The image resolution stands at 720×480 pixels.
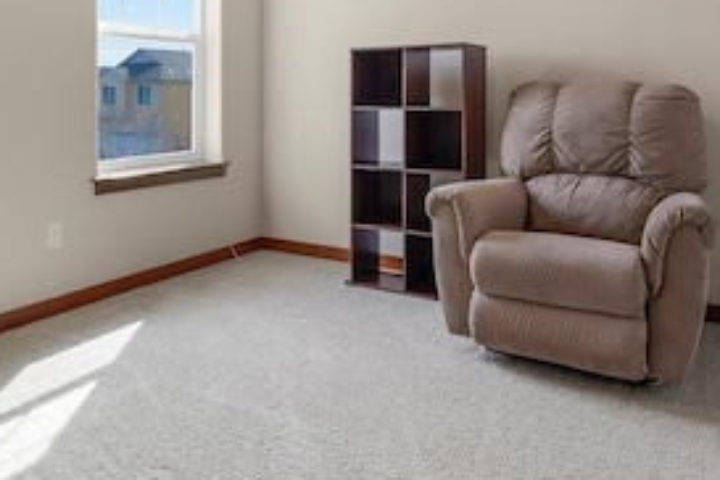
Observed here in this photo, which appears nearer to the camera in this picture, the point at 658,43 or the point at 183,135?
the point at 658,43

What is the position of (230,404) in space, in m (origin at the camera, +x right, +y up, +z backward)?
(-0.45, -0.53, -2.40)

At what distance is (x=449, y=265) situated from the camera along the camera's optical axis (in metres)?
2.84

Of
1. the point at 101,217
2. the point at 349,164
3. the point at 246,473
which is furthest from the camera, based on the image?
the point at 349,164

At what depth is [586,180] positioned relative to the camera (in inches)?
120

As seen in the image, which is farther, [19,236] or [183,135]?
[183,135]

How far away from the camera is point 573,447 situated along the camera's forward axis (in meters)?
2.20

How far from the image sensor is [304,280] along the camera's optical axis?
389 cm

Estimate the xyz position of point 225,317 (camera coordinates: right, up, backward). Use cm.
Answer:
(-64, -33, -324)

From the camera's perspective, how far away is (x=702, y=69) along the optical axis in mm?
3185

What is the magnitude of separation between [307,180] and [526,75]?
1511 millimetres

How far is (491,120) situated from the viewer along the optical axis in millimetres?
3707

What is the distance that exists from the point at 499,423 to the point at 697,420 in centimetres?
63

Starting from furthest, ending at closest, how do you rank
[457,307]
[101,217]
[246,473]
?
[101,217] → [457,307] → [246,473]

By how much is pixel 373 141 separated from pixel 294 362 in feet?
5.33

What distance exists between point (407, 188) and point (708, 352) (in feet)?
4.85

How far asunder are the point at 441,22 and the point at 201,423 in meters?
2.52

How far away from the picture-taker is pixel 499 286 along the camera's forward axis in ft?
8.68

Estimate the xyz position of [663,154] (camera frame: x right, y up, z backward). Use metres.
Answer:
(1.22, 0.38, -2.89)

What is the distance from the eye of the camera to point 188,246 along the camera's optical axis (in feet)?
13.1

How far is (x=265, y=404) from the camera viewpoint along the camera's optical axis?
7.91 ft

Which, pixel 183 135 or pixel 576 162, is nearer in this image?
pixel 576 162

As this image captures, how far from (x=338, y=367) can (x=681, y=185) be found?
157 cm
